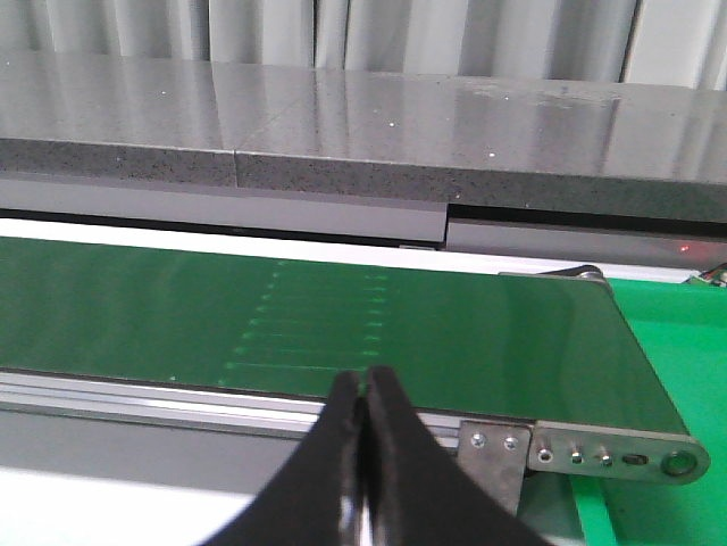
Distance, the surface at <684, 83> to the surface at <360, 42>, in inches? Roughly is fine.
24
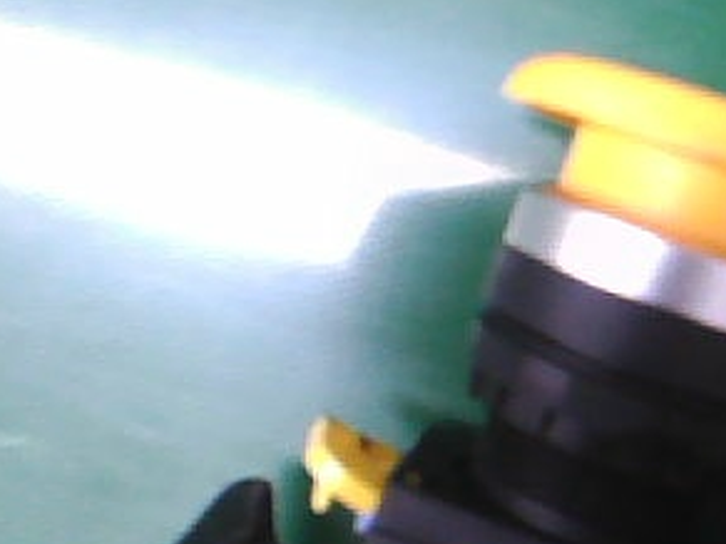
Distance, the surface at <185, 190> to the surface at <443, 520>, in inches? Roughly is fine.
2
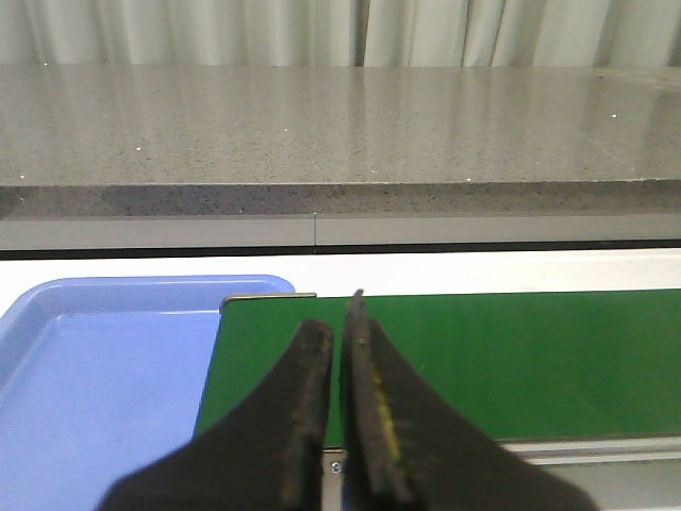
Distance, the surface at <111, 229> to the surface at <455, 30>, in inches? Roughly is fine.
32
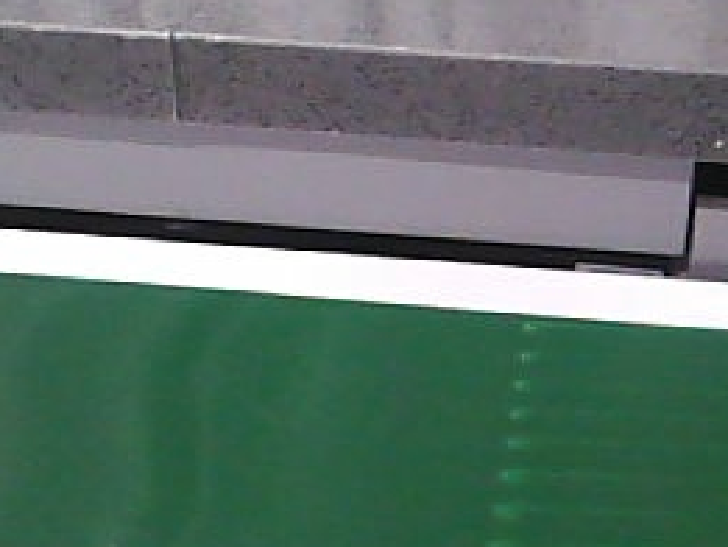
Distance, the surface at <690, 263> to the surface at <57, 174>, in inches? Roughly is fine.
11
